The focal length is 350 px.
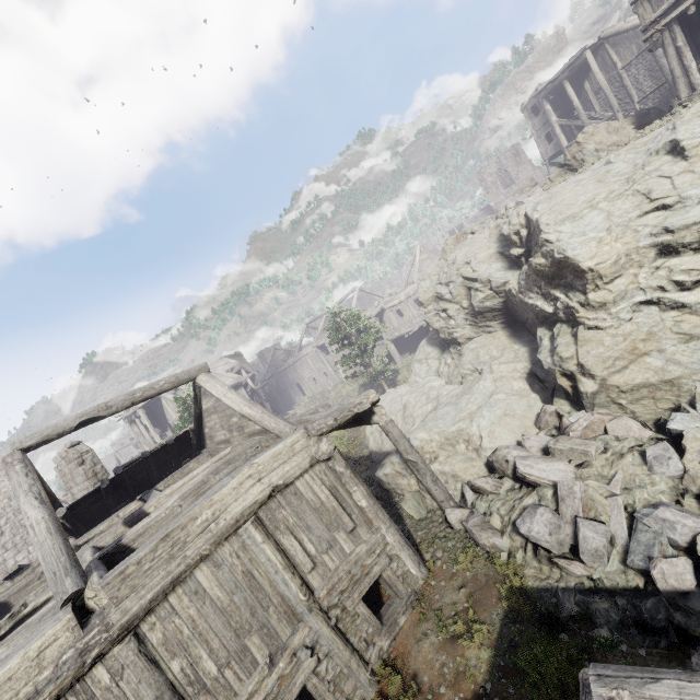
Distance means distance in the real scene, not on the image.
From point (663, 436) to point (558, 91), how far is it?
1489 inches

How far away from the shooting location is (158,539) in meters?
5.92

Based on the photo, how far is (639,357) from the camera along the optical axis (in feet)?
26.7

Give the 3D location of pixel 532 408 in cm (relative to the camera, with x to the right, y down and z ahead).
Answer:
(576, 185, 1106)

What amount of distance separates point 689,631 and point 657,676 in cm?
408

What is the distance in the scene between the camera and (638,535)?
6.03 metres

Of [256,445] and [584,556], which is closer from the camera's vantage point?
[584,556]

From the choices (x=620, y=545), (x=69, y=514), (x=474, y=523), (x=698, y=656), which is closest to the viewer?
(x=698, y=656)

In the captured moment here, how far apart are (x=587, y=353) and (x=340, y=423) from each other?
252 inches

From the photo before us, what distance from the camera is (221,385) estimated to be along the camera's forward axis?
34.8 feet

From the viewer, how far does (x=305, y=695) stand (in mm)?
7867

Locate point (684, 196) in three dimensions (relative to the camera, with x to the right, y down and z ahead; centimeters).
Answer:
(737, -339, 772)

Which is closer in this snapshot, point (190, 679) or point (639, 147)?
point (190, 679)

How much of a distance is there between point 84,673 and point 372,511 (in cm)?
551

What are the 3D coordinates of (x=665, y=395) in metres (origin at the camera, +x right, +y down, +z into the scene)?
(7.06, 1.02, 7.83)

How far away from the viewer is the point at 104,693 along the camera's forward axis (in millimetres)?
5023

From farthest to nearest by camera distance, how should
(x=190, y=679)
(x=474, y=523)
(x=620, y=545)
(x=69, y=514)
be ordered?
(x=69, y=514) > (x=474, y=523) > (x=620, y=545) > (x=190, y=679)

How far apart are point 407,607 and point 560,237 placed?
9.93 metres

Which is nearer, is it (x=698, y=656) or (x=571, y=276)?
(x=698, y=656)

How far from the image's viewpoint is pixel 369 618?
7.54 m

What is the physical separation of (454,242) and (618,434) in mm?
11061

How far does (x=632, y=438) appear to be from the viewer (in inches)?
302

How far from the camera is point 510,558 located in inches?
300
